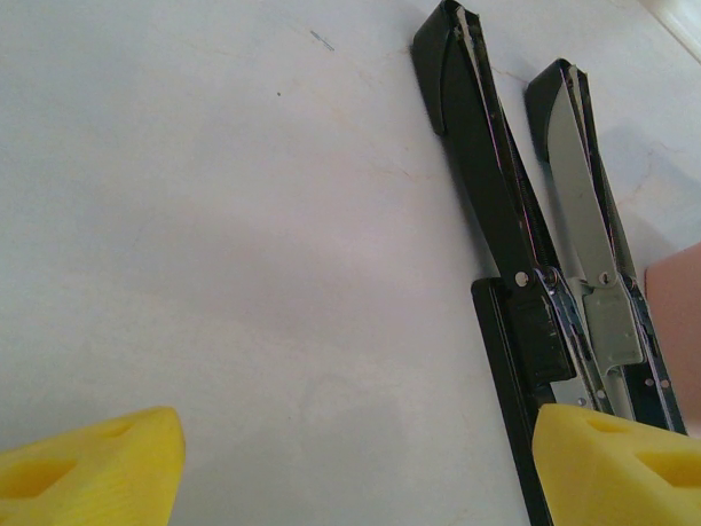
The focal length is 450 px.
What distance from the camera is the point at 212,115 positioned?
0.506 feet

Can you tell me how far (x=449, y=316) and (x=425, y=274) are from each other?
0.065 feet

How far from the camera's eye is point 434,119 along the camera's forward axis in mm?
218

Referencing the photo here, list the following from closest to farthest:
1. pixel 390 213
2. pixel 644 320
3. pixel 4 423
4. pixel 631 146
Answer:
1. pixel 4 423
2. pixel 390 213
3. pixel 644 320
4. pixel 631 146

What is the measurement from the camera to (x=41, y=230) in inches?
4.54

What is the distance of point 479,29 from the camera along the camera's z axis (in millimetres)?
216

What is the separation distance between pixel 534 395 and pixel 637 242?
0.186 meters

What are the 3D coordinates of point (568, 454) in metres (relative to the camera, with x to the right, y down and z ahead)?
(0.039, 0.034, 0.080)

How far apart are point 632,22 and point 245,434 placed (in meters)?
0.563

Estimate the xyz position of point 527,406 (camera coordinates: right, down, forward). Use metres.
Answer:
(0.070, 0.057, 0.177)

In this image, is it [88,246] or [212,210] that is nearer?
[88,246]

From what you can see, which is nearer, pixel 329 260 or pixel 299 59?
pixel 329 260

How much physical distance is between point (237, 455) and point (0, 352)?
63 mm

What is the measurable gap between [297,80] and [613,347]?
18.5 cm

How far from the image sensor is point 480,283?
194 millimetres

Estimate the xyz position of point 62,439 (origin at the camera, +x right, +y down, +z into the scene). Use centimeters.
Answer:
(-4.9, 3.0, 7.6)

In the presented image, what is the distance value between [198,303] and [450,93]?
0.151 meters

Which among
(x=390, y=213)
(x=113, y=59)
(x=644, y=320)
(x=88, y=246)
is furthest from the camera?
(x=644, y=320)

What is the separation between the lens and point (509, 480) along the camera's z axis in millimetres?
172

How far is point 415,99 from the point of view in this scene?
219 mm

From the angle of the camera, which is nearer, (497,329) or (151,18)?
(151,18)

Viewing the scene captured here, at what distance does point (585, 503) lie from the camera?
0.244 feet

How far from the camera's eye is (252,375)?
0.435ft
